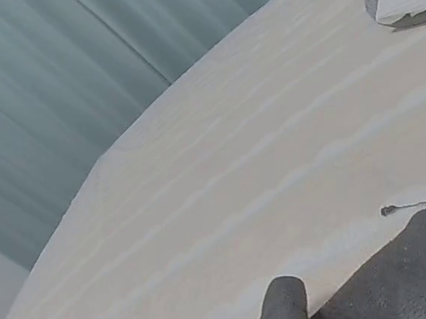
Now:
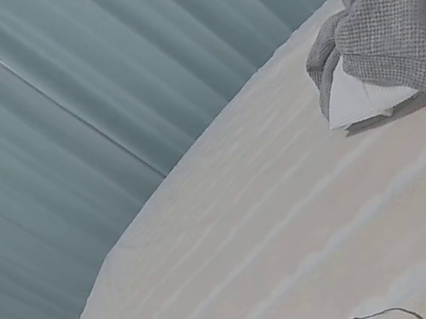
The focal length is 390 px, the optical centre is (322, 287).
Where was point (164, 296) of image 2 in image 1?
[152, 191]
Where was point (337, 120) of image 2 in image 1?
[385, 12]
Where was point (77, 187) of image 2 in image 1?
[78, 85]
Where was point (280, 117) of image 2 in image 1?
[311, 20]
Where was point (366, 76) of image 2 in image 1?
out of view
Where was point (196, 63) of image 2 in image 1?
out of view
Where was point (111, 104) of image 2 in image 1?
[126, 1]
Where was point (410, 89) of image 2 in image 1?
out of view
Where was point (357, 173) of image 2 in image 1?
[403, 63]
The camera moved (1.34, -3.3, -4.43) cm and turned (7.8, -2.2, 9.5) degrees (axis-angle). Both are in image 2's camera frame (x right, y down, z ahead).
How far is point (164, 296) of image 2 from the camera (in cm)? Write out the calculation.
In image 1: (152, 191)
Lens distortion: too large to triangulate
Depth by eye ≈ 50.1 cm
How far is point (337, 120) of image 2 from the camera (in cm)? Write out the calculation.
In image 1: (385, 12)
Lens distortion: too large to triangulate
Depth by eye ≈ 31.8 cm
